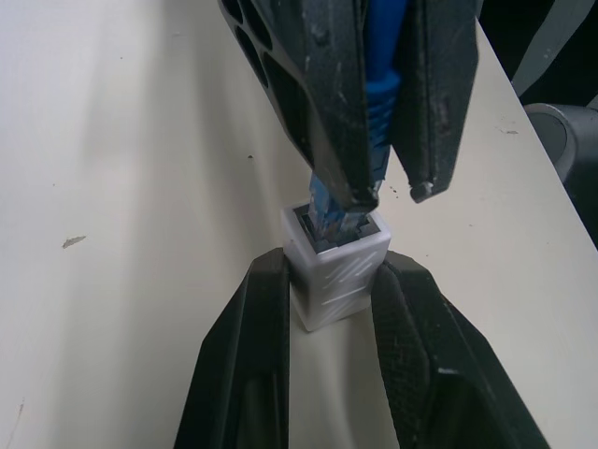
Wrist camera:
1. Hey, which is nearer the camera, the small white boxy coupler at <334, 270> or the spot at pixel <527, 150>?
the small white boxy coupler at <334, 270>
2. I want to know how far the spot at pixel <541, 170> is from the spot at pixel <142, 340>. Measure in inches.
That's roughly 6 in.
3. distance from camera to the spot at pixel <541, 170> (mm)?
Roughly 143 mm from the viewpoint.
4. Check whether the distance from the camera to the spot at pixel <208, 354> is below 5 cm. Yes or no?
No.
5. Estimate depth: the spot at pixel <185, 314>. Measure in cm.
Around 11 cm.
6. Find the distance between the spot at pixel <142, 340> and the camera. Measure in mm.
The spot at pixel <142, 340> sits about 103 mm away.
